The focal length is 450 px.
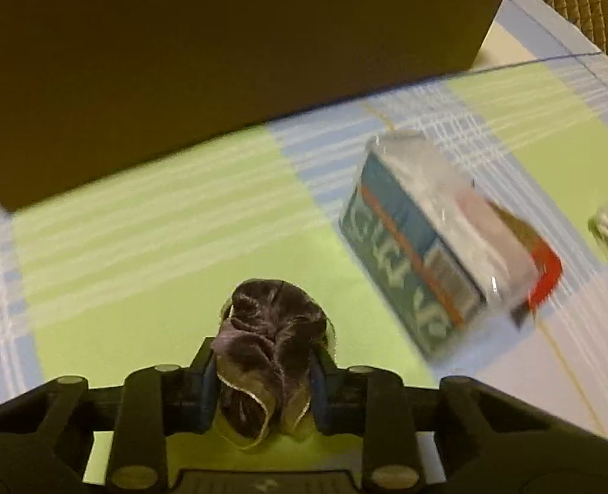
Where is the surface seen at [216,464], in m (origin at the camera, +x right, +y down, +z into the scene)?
(-0.031, 0.081, 0.149)

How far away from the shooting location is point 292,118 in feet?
0.822

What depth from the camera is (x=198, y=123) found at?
0.215 m

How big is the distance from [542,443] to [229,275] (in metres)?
0.150

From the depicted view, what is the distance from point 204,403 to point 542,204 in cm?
23.6

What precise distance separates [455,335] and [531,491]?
11.0cm

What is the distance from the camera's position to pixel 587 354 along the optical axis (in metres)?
0.197

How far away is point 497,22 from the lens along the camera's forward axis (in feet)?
1.247

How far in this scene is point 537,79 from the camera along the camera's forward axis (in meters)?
0.332

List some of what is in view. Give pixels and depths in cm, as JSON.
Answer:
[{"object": "scrunchie", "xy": [272, 340], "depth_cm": 14.1}]

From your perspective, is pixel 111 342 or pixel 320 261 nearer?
pixel 111 342

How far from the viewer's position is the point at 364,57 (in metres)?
0.240

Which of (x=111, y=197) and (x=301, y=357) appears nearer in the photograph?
(x=301, y=357)

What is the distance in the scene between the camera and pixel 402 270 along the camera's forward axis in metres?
0.178

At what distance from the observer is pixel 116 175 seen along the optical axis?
0.211m

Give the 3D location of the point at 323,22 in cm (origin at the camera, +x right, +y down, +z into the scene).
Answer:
(1.1, -11.1, 20.1)

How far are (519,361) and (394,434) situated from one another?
0.146 m

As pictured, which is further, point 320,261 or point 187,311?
point 320,261
